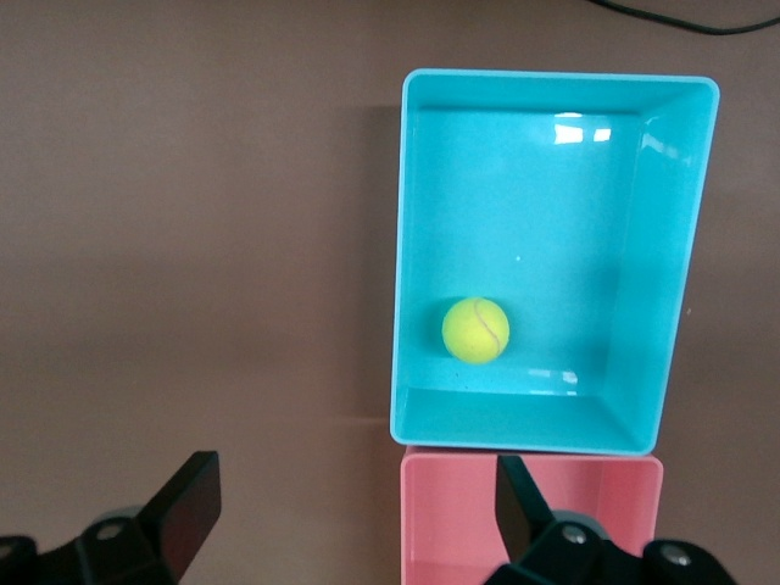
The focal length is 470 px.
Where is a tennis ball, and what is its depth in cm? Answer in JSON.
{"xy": [474, 330], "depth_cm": 44.4}
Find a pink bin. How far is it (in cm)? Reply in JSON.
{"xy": [451, 512], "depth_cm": 56.1}
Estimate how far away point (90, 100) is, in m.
0.473
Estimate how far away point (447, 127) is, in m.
0.464
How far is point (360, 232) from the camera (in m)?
0.492
